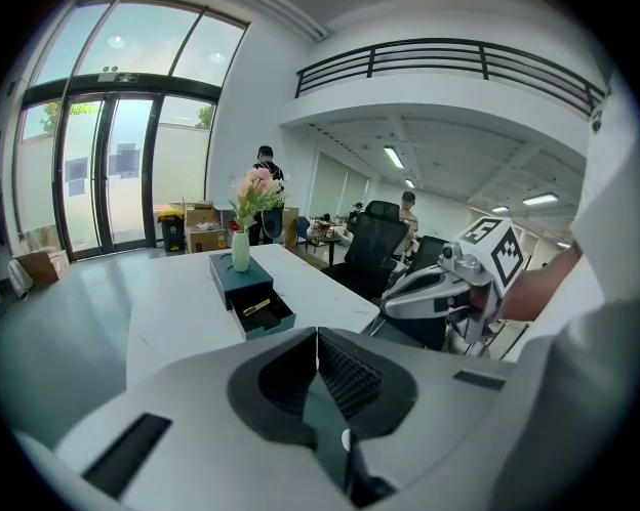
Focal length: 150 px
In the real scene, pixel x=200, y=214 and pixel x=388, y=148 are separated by 342.5 centimeters, point to point.
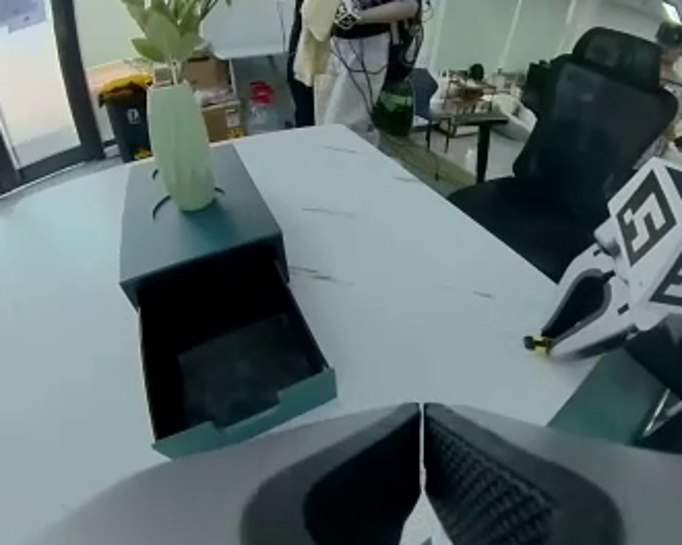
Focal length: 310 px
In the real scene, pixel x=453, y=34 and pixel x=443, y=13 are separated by 36.6 centimeters, point to point.
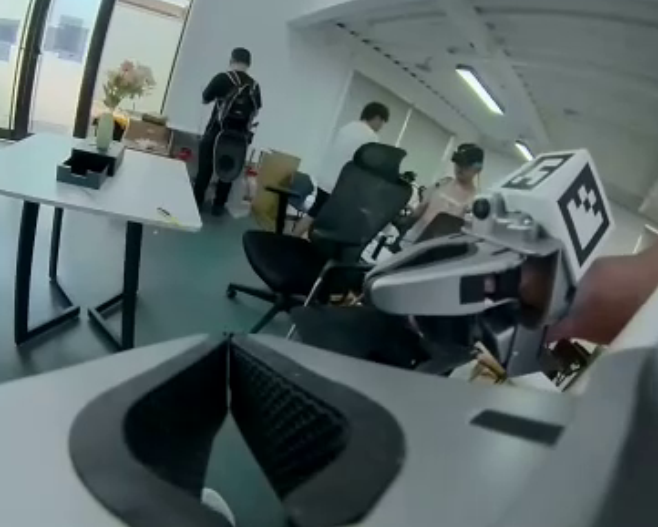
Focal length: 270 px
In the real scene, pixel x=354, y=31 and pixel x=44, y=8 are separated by 406.2 centimeters, point to point.
